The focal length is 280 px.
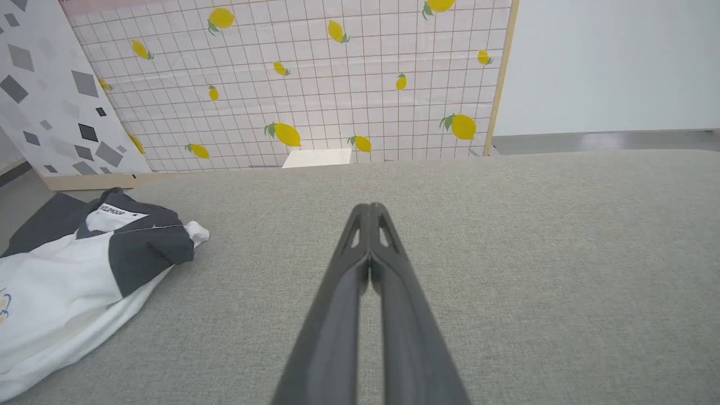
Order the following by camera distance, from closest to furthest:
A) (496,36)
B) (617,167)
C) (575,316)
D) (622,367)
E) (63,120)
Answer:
(622,367) → (575,316) → (617,167) → (496,36) → (63,120)

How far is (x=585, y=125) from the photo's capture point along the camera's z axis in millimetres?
1009

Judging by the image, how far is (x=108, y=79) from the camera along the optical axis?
0.829m

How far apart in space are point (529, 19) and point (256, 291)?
3.429 ft

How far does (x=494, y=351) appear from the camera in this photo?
0.198m

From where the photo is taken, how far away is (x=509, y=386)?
7.06 inches

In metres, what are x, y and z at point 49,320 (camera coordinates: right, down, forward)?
(-0.244, 0.102, 0.207)

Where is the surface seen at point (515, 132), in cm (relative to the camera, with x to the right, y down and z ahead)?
(59.7, -22.9, 104.1)

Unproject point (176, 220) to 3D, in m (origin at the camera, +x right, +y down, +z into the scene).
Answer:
(-0.184, 0.028, 0.281)

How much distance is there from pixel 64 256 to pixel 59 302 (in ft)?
0.131

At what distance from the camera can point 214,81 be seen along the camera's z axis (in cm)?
82.5

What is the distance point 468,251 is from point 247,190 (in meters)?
0.306

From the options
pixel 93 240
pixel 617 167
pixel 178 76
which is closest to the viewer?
pixel 93 240

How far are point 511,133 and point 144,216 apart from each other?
3.718ft

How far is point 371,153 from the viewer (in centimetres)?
94.2

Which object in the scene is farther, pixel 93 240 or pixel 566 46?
pixel 566 46

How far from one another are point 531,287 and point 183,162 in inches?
43.78

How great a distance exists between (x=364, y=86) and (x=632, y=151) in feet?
2.040

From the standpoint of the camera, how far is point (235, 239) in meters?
0.319

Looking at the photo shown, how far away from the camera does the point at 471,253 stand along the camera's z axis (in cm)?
27.0

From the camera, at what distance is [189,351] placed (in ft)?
0.725

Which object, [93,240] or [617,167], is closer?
[93,240]
